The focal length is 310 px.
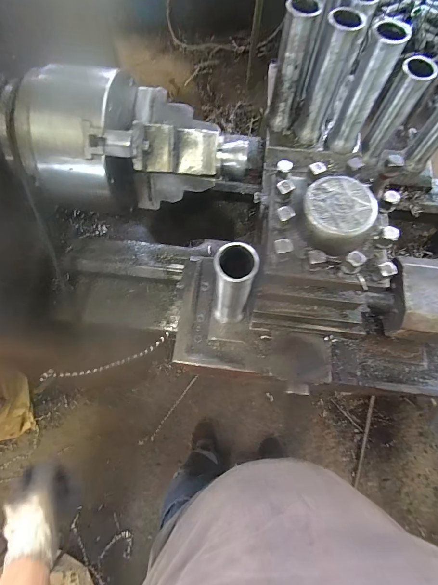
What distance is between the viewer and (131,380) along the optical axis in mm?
1319

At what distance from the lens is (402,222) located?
0.712 meters

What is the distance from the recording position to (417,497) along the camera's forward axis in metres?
1.202

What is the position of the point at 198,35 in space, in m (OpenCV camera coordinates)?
(-0.133, -1.666, 1.987)

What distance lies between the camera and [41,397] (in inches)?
49.99

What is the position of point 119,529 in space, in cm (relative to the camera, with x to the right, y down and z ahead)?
(-37.1, 88.4, 114.2)

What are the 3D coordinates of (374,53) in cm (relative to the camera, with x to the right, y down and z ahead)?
(22.1, -34.1, 43.6)

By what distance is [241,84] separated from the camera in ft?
6.130

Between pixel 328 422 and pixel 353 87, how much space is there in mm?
1204

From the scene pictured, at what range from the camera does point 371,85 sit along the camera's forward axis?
47.4 cm

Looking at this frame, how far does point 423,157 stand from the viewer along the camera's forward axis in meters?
0.606

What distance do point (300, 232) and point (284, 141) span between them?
313mm

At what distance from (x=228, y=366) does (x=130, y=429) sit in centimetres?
97.5

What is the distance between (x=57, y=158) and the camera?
0.410 m

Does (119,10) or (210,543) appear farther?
(119,10)

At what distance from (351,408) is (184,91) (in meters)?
1.989

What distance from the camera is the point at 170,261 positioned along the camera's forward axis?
59.7cm

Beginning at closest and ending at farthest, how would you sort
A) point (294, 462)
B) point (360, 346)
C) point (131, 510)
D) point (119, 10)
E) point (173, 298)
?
point (294, 462)
point (360, 346)
point (173, 298)
point (131, 510)
point (119, 10)

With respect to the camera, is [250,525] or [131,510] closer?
[250,525]

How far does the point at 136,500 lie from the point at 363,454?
0.906 metres

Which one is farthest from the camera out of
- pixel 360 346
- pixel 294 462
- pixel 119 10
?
pixel 119 10

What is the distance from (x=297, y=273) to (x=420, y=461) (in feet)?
4.342

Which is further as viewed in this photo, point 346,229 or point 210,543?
point 346,229
